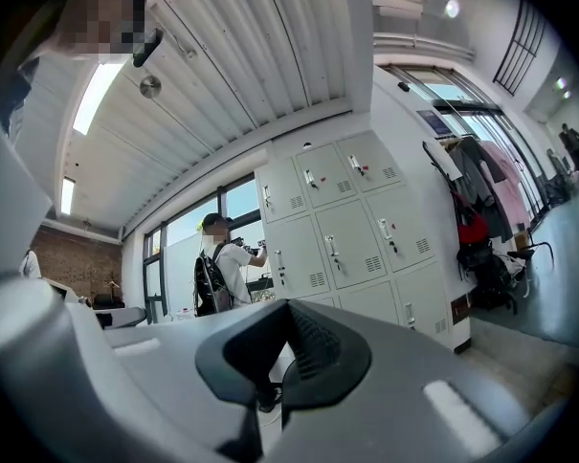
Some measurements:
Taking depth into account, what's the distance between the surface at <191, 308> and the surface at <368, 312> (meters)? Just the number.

2.31

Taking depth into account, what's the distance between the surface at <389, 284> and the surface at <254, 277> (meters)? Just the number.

1.41

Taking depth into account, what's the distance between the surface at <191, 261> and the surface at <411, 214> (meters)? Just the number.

2.60

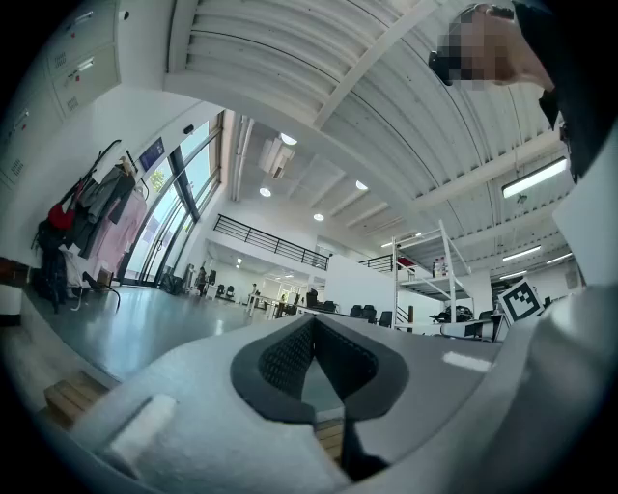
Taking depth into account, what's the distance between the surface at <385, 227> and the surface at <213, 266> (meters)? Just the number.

8.70

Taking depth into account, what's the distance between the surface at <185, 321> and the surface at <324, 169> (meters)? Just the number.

6.20

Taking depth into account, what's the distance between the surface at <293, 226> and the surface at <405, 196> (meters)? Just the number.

5.89

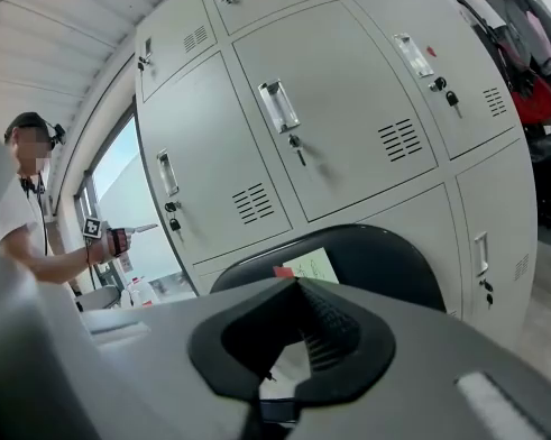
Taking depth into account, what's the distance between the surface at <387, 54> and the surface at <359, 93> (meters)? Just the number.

0.11

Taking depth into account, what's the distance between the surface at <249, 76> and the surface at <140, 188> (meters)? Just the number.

1.73

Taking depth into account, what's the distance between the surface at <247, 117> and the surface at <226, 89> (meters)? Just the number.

0.08

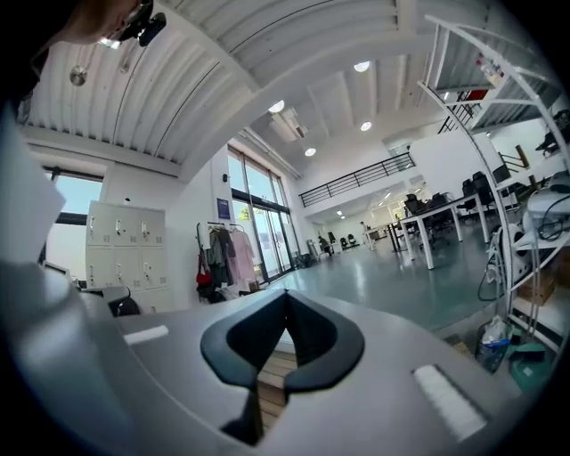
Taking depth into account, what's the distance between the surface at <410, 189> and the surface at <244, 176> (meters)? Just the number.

6.75

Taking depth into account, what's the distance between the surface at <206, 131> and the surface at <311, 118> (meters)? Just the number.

5.09

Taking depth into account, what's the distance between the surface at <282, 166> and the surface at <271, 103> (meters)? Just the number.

5.36

